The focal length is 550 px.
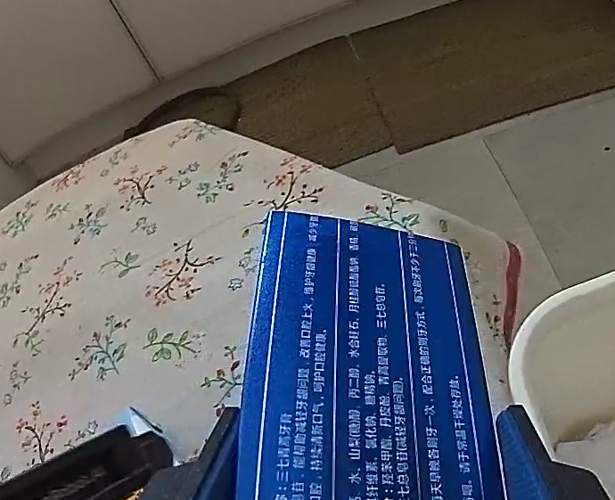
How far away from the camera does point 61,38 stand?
2.925 ft

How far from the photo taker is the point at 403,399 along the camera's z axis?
0.112m

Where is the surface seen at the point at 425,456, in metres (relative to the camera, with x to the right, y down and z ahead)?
(0.023, 0.041, 0.103)

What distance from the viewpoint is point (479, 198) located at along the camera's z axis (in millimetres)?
650

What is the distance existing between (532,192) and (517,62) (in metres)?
0.288

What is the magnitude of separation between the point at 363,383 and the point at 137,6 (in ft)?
3.108

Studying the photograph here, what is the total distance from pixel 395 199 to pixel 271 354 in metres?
0.232

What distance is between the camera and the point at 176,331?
1.077ft

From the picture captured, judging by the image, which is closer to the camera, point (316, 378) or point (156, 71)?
point (316, 378)

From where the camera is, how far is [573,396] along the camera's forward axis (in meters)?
0.294

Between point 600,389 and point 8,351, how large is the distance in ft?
1.370

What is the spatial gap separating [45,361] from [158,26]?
0.741 m

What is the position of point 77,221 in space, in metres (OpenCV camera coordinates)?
(-0.195, -0.026, 0.436)

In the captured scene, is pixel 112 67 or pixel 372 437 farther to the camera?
pixel 112 67

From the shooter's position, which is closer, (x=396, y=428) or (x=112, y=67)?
(x=396, y=428)

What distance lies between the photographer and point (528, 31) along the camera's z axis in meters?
0.832

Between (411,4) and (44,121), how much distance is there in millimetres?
760

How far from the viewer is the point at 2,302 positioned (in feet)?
1.361

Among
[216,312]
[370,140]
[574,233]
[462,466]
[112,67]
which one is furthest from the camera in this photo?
[112,67]

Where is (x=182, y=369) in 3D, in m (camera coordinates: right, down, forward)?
(-0.074, 0.068, 0.309)

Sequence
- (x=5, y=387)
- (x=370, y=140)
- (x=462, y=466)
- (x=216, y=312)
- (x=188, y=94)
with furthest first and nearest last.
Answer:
(x=188, y=94)
(x=370, y=140)
(x=5, y=387)
(x=216, y=312)
(x=462, y=466)

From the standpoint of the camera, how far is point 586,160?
62.4 centimetres

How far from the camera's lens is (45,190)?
1.625ft
